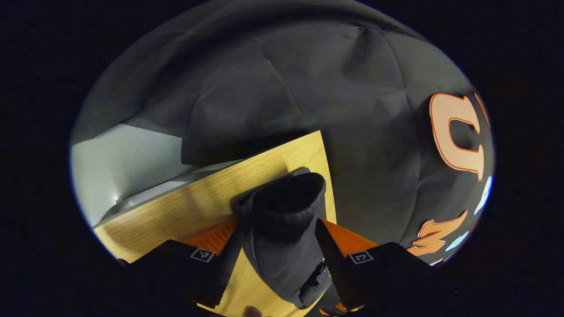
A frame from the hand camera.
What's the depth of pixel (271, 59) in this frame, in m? 0.351 meters.
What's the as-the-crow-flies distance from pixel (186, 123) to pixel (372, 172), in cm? They're about 85.0 centimeters apart.
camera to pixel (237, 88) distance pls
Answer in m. Looks like 0.442 meters.
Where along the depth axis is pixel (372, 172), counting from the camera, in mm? Close to 385 millimeters.
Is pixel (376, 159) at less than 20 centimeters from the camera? Nope
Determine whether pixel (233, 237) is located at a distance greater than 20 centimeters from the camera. Nope
